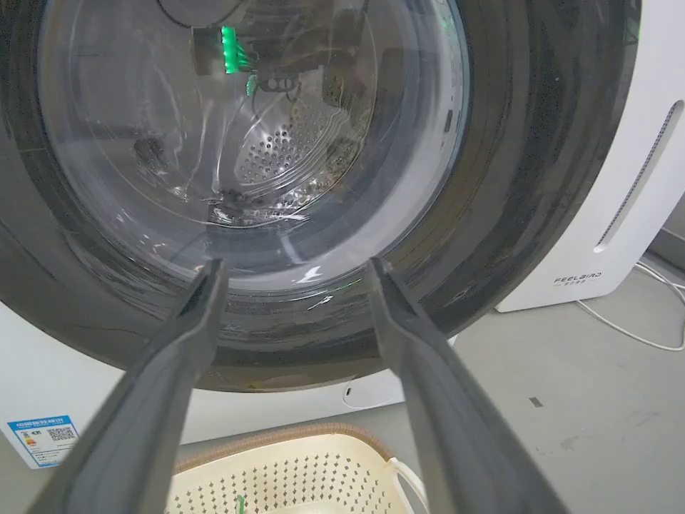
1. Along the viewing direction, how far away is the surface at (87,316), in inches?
I'd estimate 11.0 inches.
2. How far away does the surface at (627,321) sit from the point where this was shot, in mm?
Roughly 905 millimetres from the viewpoint.
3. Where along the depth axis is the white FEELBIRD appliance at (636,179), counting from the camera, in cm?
Somewhere near 70.6 centimetres.
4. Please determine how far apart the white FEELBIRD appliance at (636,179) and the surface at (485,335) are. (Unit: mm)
It comes to 423 millimetres.
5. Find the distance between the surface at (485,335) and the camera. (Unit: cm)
80.7 centimetres or so.
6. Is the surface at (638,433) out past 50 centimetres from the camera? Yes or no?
yes
